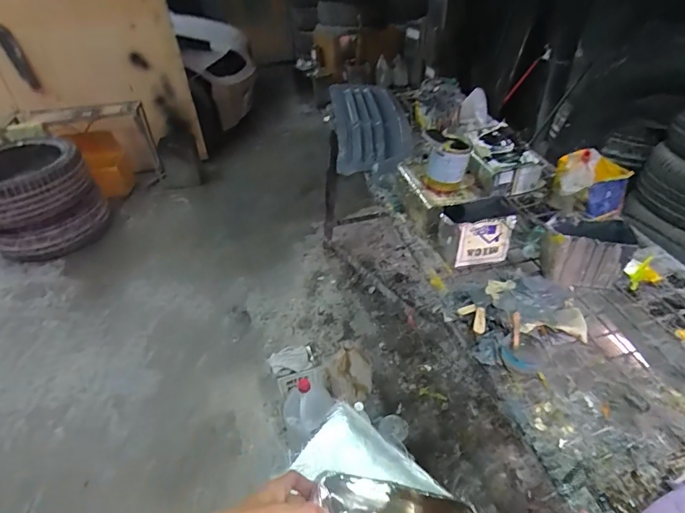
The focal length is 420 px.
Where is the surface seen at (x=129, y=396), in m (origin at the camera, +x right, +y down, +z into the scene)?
(-0.831, 0.544, 1.616)

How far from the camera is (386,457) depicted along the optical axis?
0.58 meters

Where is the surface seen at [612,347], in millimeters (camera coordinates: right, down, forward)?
(560, 189, 860)

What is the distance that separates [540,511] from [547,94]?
7.391 ft

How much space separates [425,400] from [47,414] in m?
1.44

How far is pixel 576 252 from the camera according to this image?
93.7cm

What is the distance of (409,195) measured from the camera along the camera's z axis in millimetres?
1195

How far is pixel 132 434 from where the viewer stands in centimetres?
154.1

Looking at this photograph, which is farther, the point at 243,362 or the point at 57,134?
the point at 57,134

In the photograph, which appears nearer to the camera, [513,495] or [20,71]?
[513,495]

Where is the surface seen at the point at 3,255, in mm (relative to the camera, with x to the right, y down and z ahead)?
(-1715, -5, 2102)

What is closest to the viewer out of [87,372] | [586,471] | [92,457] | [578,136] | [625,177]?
[586,471]

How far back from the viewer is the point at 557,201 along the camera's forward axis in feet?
4.10

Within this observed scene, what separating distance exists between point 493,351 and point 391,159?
83.3cm

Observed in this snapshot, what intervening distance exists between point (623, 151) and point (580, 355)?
167.6 cm

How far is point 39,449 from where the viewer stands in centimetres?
152.1

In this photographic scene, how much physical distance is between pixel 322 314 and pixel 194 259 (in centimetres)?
73.0

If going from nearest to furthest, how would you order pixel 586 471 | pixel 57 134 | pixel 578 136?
1. pixel 586 471
2. pixel 578 136
3. pixel 57 134

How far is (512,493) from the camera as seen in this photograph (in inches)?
51.43

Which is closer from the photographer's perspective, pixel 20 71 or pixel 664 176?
pixel 664 176

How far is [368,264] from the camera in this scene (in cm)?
223.3

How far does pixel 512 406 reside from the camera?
2.539ft

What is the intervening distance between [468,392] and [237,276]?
119.6 cm
